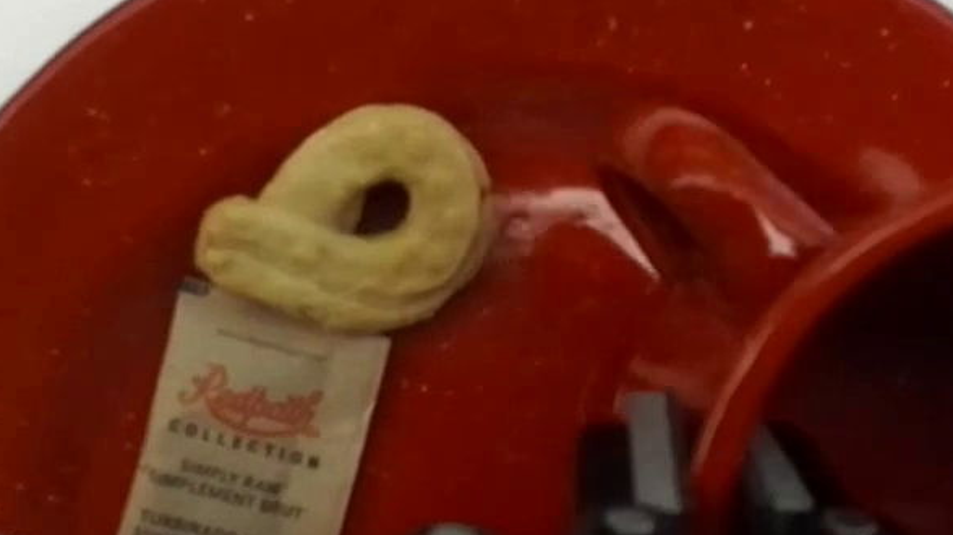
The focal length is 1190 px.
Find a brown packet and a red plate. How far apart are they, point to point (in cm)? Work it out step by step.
Brown packet: pixel (266, 389), depth ≈ 22.8 cm
Red plate: pixel (525, 4), depth ≈ 21.9 cm
Gap across the image ≈ 8.7 cm
Depth gap = 22.8 - 21.9 = 0.9 cm
Straight-line distance = √(gap across the image² + depth gap²) = √(8.7² + 0.9²) = 8.7 cm
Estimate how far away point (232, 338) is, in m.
0.227
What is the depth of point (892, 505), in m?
0.220
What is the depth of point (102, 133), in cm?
21.6
